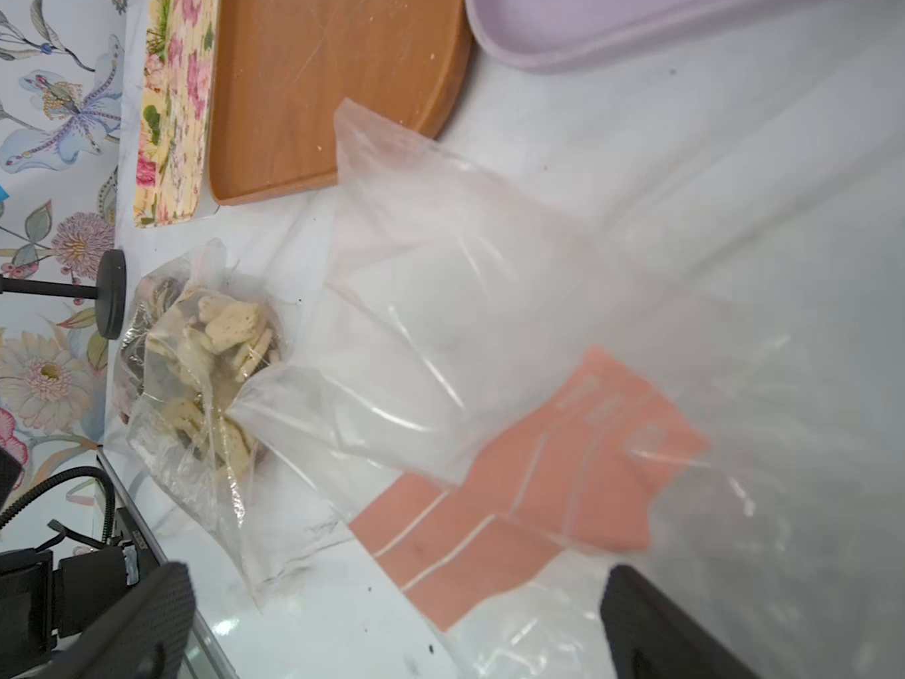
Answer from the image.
Operator: If the brown tray seen at (330, 30) were picked up and set down at the lilac tray seen at (556, 14), which way would it have moved across the image: left or right?
(A) left
(B) right
Robot: (B)
Operator: Is the lilac tray seen at (556, 14) positioned nearer to the camera than the brown tray seen at (330, 30), or farther away from it? Choose closer or farther.
(A) farther
(B) closer
Robot: (B)
